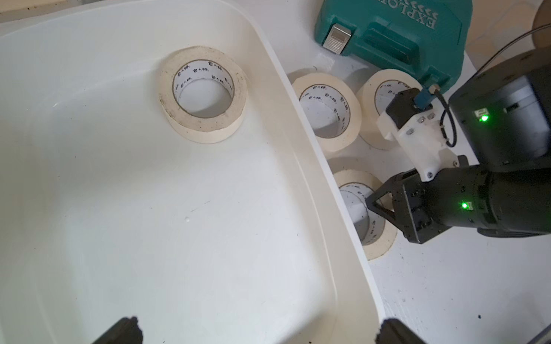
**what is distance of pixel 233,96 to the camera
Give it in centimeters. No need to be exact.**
34

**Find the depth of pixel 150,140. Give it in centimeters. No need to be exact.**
33

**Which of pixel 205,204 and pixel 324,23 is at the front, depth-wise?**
pixel 205,204

